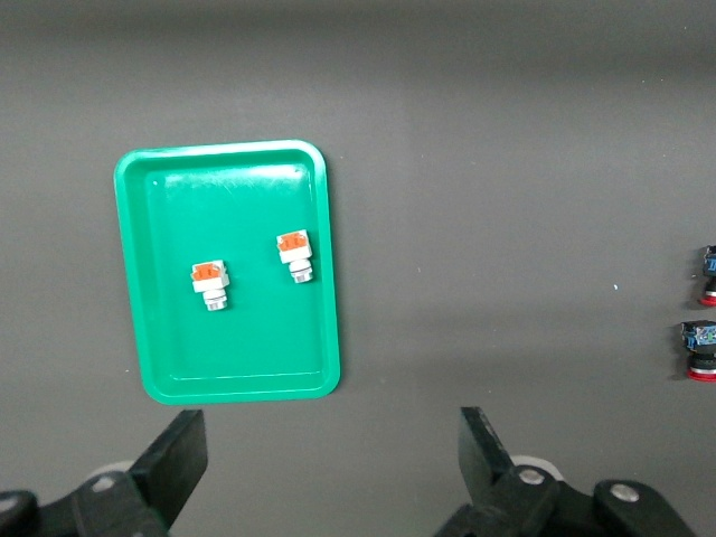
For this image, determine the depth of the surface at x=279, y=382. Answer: 58.9 centimetres
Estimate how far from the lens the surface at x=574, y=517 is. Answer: 9.9 centimetres
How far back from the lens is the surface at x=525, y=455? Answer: 61.1 centimetres
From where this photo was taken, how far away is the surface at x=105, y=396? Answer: 60.9 centimetres
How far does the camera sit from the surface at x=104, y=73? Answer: 54.3 centimetres
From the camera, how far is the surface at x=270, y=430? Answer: 61.2 centimetres
